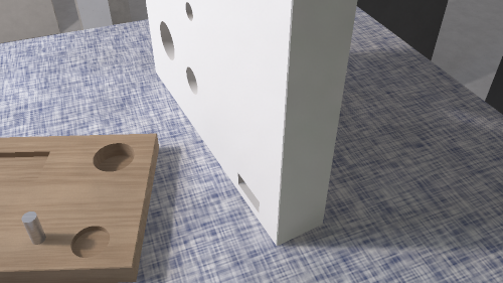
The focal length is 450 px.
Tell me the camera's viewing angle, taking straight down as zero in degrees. Roughly 48 deg
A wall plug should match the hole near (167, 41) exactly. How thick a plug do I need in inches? Roughly 1.2 inches
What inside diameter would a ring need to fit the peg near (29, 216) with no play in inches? Roughly 0.3 inches
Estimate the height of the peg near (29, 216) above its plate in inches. Roughly 0.8 inches
